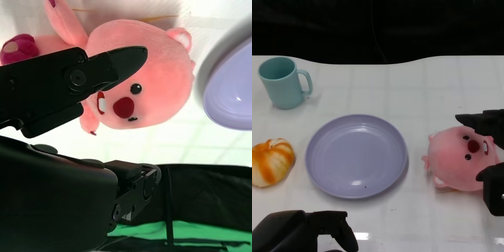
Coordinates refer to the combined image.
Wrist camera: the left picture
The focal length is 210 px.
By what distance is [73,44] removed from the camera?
0.667 feet

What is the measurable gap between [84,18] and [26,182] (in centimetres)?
21.4

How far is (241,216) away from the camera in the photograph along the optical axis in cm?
78.6

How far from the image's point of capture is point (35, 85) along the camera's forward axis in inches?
3.04

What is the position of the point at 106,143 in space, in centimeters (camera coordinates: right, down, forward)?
(-4.2, 3.7, 44.1)

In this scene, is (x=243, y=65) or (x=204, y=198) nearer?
(x=243, y=65)

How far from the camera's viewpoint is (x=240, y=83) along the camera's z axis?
0.29m

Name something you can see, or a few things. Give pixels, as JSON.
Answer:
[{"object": "doll", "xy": [155, 87]}]

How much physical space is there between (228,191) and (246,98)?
624 millimetres

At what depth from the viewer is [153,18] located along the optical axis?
0.23m

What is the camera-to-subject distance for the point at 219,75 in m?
0.28

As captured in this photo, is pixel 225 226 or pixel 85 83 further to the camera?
pixel 225 226

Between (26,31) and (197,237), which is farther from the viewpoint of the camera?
(197,237)

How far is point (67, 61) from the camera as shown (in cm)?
8.6

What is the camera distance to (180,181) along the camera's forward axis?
85.7 cm

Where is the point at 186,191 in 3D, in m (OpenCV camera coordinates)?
(0.242, 0.262, 0.827)

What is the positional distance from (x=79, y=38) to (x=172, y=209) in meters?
0.74

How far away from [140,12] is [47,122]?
0.618 ft
